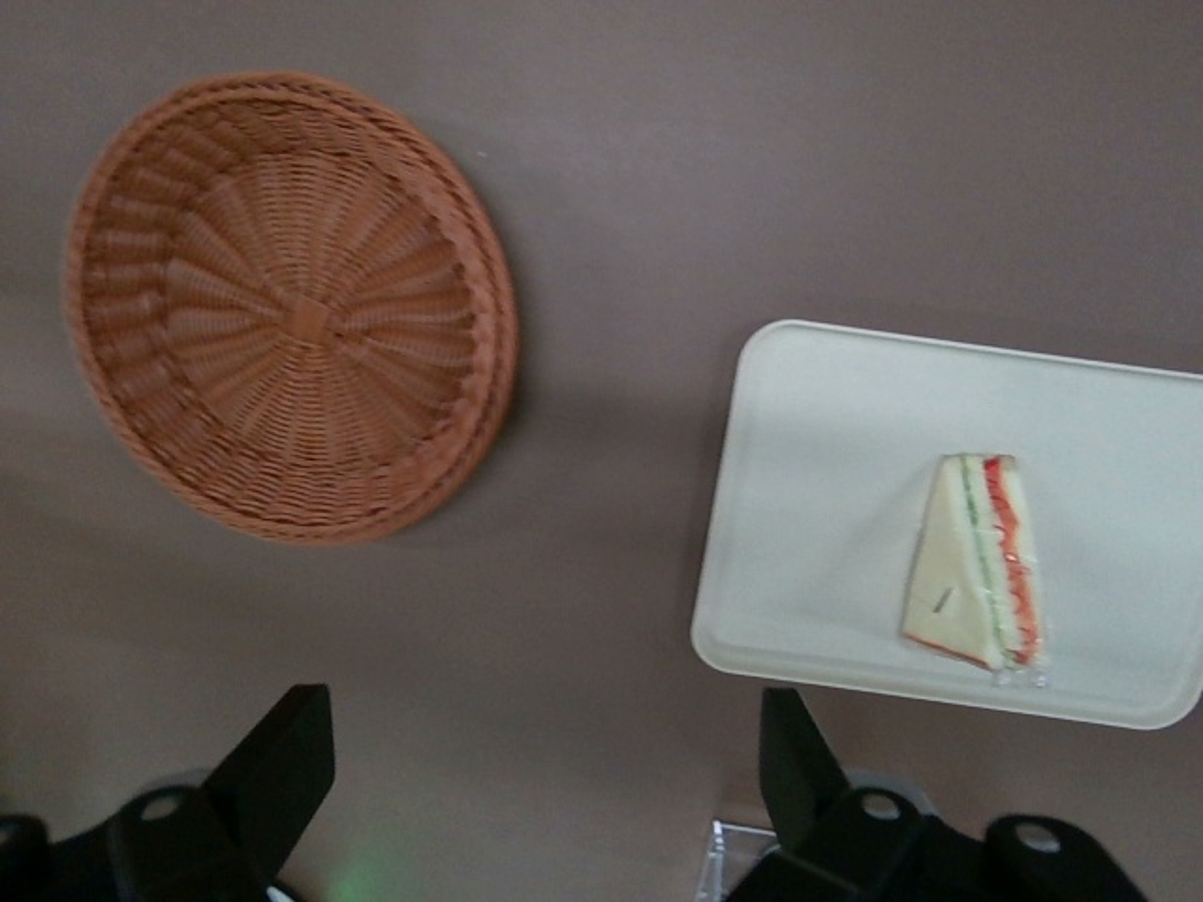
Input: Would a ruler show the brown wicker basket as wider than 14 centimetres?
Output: Yes
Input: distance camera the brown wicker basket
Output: 49.1 centimetres or so.
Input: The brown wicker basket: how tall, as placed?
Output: It's 5.9 centimetres tall.
